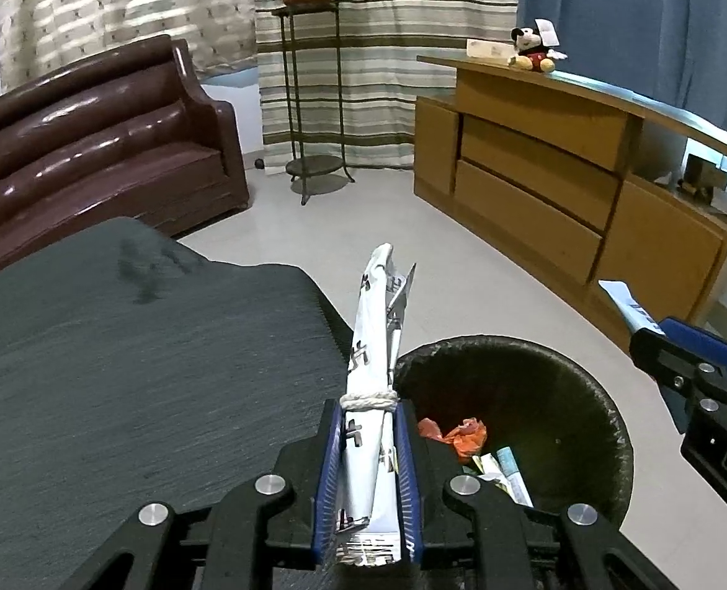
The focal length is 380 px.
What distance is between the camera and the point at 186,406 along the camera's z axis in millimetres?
183

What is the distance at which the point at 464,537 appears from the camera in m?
0.060

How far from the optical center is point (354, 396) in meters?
0.118

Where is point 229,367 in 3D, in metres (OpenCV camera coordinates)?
(-0.076, 0.040, 0.204)

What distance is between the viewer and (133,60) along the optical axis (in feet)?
4.801

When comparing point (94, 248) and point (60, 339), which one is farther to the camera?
point (94, 248)

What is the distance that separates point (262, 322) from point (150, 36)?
223.0 cm

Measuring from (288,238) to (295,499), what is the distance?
151.2 cm

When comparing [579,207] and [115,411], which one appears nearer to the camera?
[115,411]

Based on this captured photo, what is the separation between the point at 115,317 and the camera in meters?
0.248

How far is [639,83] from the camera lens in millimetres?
980

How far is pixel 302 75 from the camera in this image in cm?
176.0

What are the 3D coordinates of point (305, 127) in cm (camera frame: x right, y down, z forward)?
(-31.7, -91.5, 193.4)

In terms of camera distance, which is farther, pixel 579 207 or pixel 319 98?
pixel 319 98

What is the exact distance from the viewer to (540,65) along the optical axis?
980mm

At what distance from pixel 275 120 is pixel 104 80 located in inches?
40.70

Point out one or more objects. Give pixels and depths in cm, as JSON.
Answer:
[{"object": "wooden cabinet", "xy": [587, 185], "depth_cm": 90.0}, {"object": "dark cloth-covered table", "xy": [60, 383], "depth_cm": 19.3}, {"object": "black trash bin", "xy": [600, 408], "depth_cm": 27.1}, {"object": "plant stand", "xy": [317, 165], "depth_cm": 184.1}, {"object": "white printed wrapper", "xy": [374, 352], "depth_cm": 12.8}, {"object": "brown sofa", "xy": [60, 160], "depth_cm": 136.5}]

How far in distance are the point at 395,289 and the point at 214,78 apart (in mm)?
2281
